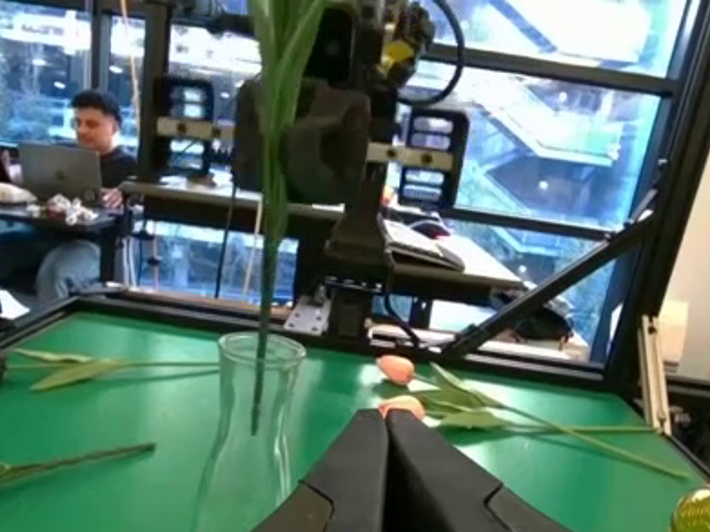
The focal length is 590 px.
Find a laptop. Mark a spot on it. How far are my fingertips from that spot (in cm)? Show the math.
Where the fingertips would meet: at (387, 436), depth ≈ 11.0 cm
Laptop: at (59, 166), depth ≈ 229.6 cm
Forward = object depth − fingertip depth = 229.6 − 11.0 = 218.6 cm
Right of the fingertips ≈ -108.5 cm
Down from the fingertips ≈ -67.5 cm
Distance = √(forward² + right² + down²) = √(218.6² + (-108.5)² + (-67.5)²) = 253.2 cm
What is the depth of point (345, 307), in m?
0.78
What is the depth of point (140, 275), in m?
2.72
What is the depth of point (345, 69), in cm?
35.4
